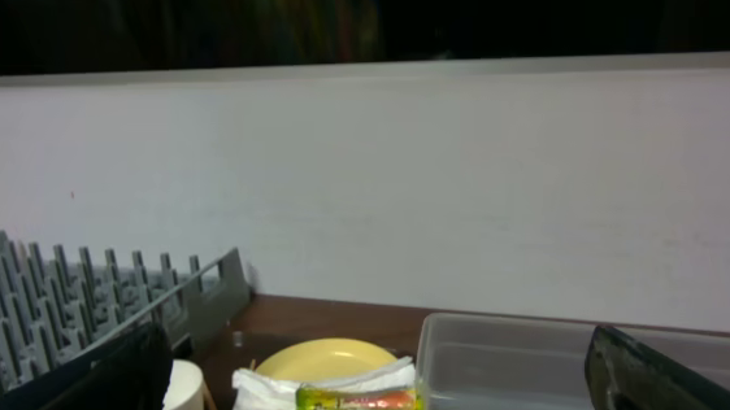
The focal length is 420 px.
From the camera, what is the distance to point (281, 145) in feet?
2.139

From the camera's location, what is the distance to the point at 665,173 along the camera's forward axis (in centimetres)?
54.1

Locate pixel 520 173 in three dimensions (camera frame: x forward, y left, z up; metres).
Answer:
(0.582, -0.217, 0.044)

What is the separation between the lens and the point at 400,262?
0.656m

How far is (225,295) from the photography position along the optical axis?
63.7 centimetres

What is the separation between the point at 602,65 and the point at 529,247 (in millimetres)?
260

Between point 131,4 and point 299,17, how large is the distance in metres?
0.298

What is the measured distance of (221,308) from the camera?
628mm

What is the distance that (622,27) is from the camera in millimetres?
543

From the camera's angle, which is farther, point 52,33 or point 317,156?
point 52,33

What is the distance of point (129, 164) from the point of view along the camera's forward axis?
72.1cm

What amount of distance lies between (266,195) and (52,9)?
20.04 inches

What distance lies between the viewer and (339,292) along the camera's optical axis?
2.275 feet

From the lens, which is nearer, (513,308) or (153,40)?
(513,308)

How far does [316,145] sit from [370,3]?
0.221 m

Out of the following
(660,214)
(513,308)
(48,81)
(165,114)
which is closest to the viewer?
(660,214)

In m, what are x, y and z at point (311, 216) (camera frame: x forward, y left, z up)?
(0.670, 0.084, -0.018)

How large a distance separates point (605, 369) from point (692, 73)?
1.921 feet

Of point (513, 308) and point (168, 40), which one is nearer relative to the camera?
point (513, 308)

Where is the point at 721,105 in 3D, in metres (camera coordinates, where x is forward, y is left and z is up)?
(0.509, -0.442, 0.123)

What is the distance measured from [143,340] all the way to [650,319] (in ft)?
2.275

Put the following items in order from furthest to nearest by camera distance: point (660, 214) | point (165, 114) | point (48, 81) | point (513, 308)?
1. point (48, 81)
2. point (165, 114)
3. point (513, 308)
4. point (660, 214)

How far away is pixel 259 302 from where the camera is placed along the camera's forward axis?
703 mm
